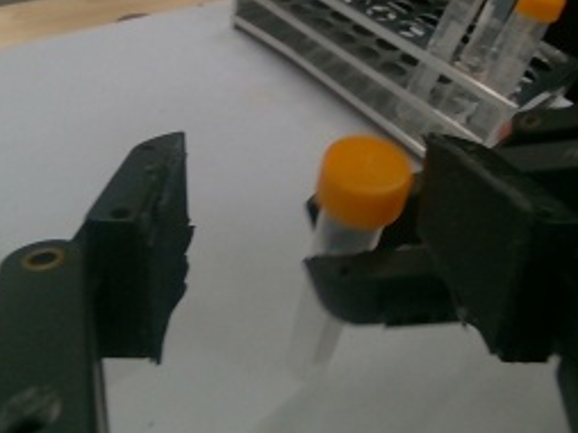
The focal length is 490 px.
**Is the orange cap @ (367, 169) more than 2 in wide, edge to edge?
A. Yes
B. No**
B

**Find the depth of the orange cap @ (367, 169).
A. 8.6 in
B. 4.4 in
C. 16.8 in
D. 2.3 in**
B

